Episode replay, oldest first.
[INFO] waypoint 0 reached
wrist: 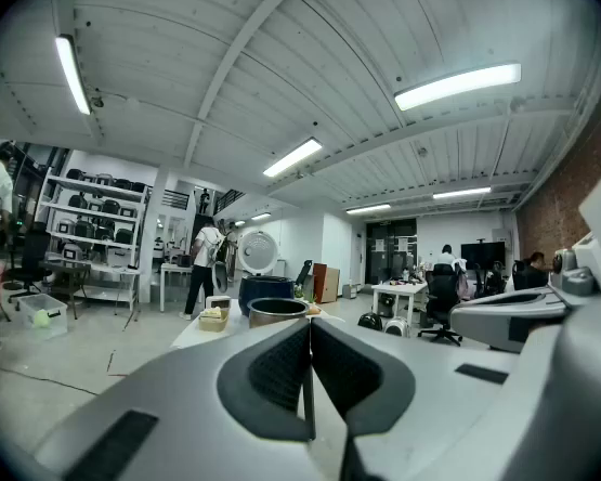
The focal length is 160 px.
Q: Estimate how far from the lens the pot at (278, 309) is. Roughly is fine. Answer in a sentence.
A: From the viewpoint of this photo, the pot at (278, 309) is 0.7 m away.
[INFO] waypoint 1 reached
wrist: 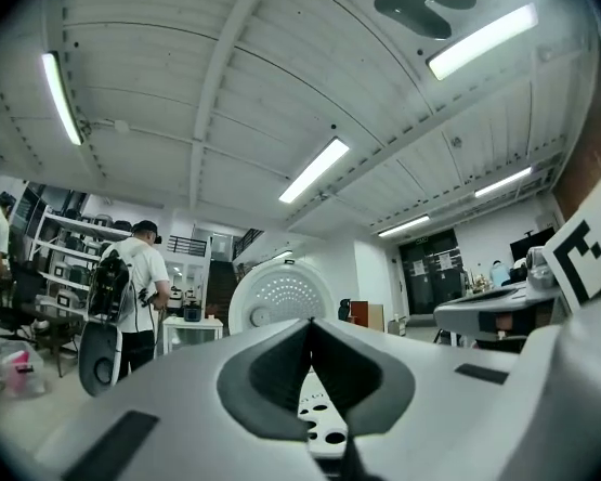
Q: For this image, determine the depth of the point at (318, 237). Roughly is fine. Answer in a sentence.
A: The camera is separated from the point at (318, 237) by 4.3 m.
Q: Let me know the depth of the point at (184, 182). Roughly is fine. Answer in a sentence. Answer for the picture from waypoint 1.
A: Measured from the camera, the point at (184, 182) is 2.3 m away.
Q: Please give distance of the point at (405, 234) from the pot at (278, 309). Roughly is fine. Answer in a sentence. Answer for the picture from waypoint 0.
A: From the point at (405, 234) to the pot at (278, 309) it is 5.3 m.
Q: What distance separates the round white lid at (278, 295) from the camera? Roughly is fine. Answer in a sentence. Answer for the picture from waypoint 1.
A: The round white lid at (278, 295) sits 0.4 m from the camera.
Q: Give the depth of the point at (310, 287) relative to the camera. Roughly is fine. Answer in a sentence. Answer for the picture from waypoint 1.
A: The camera's distance to the point at (310, 287) comes out to 0.4 m.
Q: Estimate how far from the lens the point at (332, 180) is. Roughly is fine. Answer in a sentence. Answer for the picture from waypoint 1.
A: The point at (332, 180) is at a depth of 2.5 m.
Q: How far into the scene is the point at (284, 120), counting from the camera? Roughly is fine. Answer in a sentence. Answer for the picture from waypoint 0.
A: From the lens, the point at (284, 120) is about 1.9 m away.
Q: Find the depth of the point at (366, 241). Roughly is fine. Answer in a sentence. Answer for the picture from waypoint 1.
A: Looking through the camera, the point at (366, 241) is about 3.9 m away.
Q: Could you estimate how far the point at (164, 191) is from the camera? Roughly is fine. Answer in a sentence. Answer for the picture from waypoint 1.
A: The point at (164, 191) is at a depth of 2.5 m.
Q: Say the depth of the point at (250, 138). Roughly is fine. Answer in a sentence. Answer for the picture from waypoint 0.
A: Measured from the camera, the point at (250, 138) is 2.3 m away.
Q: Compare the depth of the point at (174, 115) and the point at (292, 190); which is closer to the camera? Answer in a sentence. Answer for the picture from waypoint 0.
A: Comparing the point at (174, 115) and the point at (292, 190), the smaller distance from the camera belongs to the point at (174, 115).
